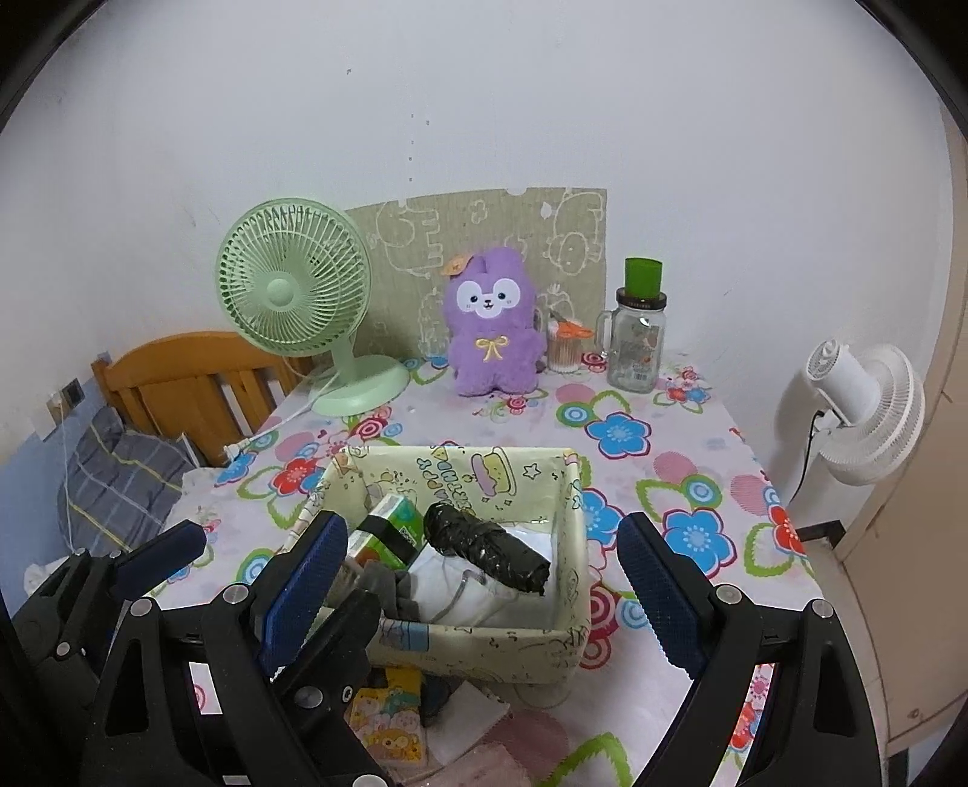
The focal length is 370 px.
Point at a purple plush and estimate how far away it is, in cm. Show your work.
Pixel: (489, 301)
Edge pixels: (448, 327), (533, 318)
Span in the image = sqrt((533 - 448)^2 + (327 - 318)^2) = 85 px
True span ≈ 12.2 cm
Distance from the camera = focal length * true span / span in the image = 370 * 12.2 / 85 = 53.1 cm
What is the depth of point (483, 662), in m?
0.180
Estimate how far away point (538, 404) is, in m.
0.503
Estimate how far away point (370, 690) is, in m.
0.194
